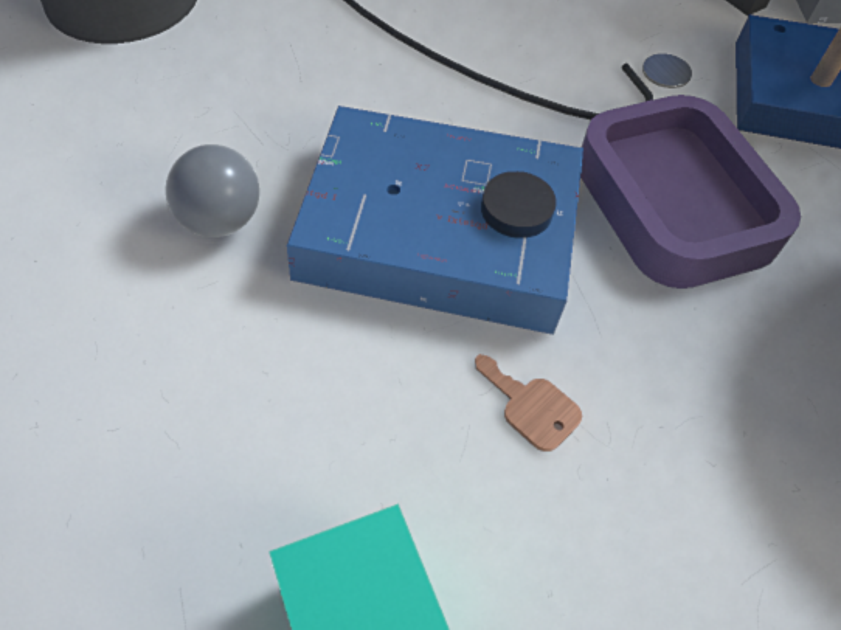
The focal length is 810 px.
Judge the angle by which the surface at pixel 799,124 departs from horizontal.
90 deg.
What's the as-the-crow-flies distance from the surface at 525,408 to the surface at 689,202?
0.130 metres.
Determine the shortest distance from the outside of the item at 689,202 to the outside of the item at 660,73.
0.029 metres.
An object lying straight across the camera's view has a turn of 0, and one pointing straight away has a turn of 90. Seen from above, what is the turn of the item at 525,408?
45 deg.
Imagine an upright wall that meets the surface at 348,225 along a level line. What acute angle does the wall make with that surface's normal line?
0 deg.
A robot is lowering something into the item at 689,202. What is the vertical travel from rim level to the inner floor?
0.013 metres.
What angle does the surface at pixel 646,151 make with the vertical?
90 deg.
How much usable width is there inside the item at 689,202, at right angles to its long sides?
0.053 metres.
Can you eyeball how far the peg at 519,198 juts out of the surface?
0.008 metres.
